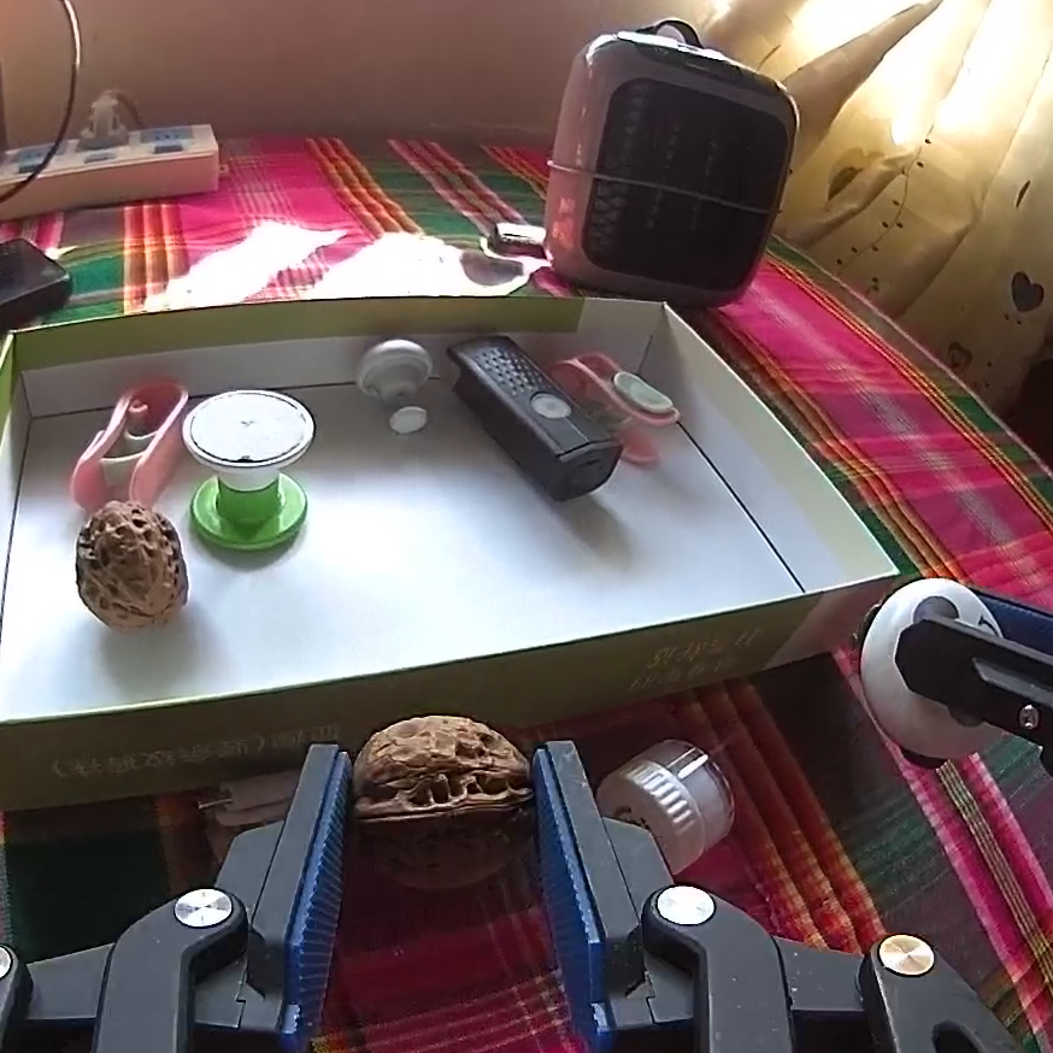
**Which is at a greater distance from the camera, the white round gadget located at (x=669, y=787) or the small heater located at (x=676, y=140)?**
small heater

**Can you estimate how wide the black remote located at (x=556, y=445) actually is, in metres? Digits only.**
0.027

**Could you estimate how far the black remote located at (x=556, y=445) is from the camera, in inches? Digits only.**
8.4

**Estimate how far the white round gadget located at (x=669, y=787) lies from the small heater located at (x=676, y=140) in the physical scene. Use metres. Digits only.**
0.283

